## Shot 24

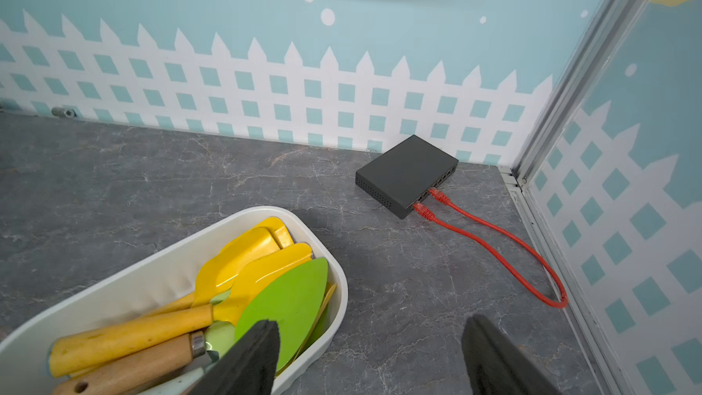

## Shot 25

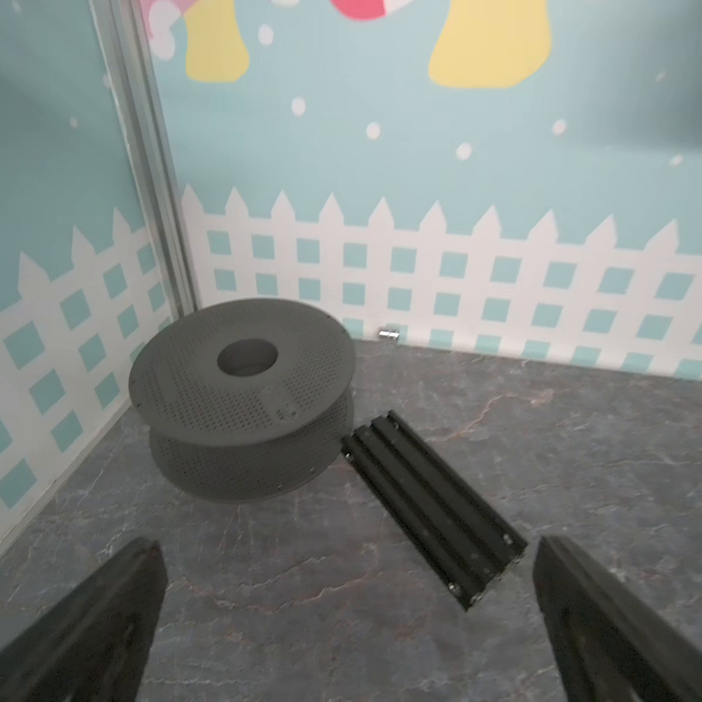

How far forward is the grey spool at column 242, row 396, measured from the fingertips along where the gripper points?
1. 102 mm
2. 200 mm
2. 200 mm
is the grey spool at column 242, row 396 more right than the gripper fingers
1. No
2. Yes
1. No
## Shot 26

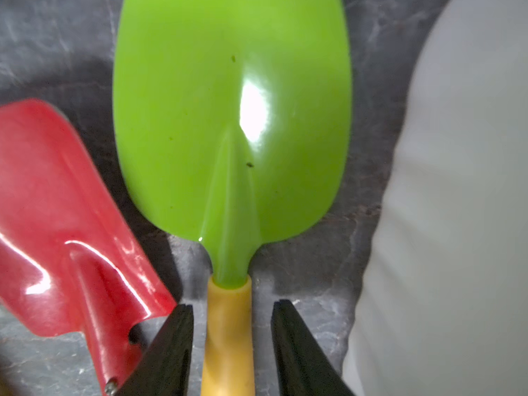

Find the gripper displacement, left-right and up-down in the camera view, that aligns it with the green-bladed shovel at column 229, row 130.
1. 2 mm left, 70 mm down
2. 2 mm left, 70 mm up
2. 2 mm left, 70 mm up
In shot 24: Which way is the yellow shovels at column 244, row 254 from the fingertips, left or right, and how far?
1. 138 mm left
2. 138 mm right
1. 138 mm left
